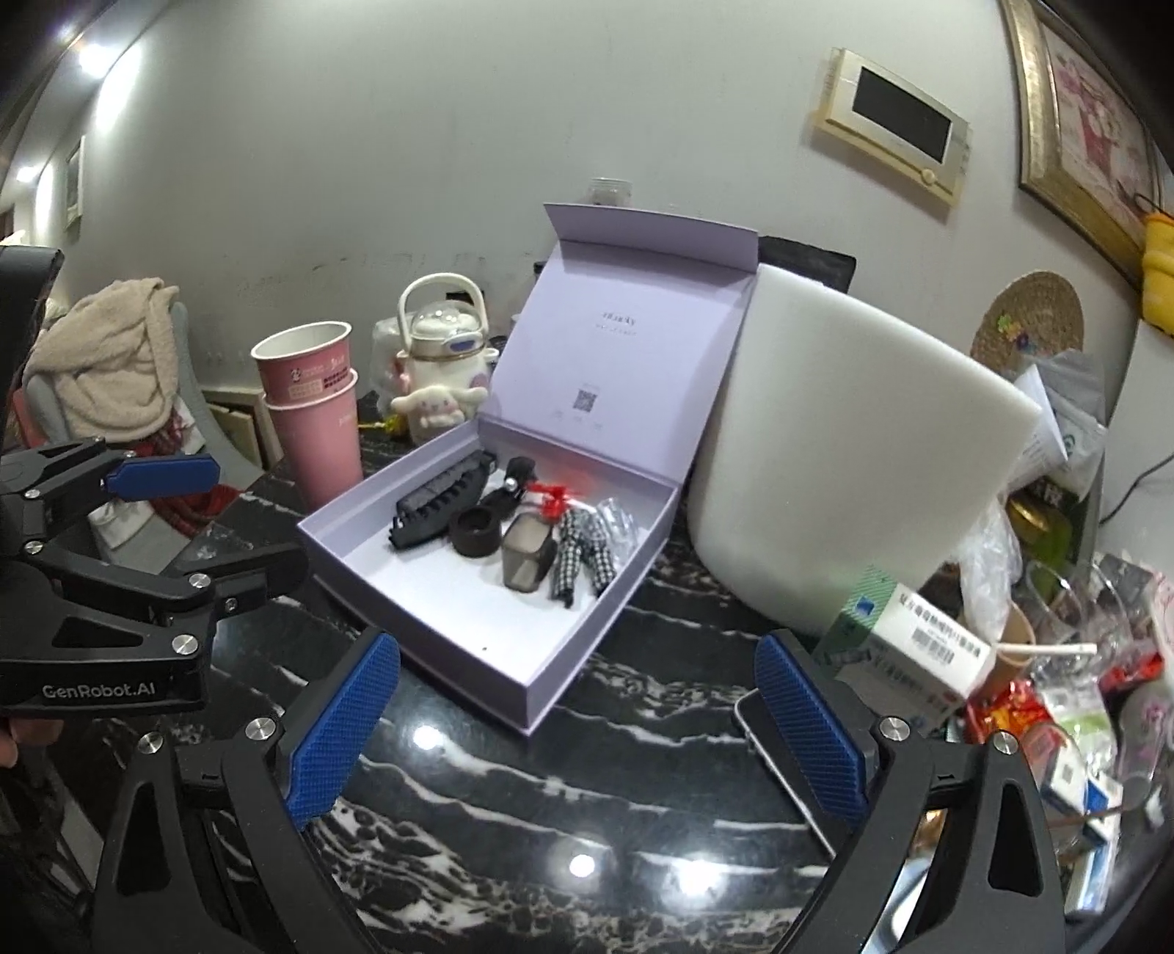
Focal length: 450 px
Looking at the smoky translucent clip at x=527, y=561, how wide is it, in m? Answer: 0.040 metres.
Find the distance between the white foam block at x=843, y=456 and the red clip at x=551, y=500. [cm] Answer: 25.0 centimetres.
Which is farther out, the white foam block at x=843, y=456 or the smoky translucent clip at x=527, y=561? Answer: The smoky translucent clip.
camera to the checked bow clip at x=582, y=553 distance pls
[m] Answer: 0.363 metres.
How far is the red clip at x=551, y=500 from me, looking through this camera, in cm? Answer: 40.8 centimetres.
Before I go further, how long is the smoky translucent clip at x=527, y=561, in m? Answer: 0.062 metres.
